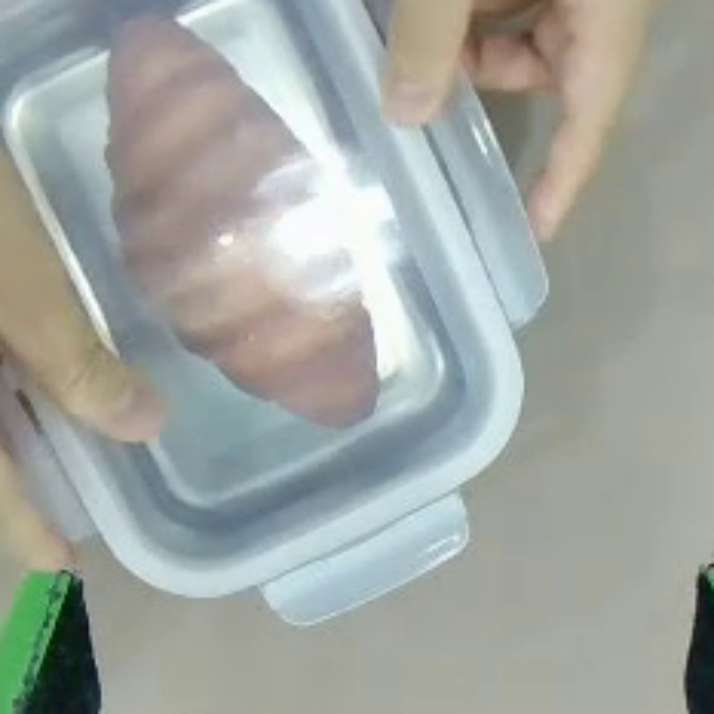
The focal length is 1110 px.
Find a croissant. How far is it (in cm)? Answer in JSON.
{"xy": [243, 222], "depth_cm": 32.8}
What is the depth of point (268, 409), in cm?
37.1
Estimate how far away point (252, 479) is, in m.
0.372
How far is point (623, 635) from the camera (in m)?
0.399
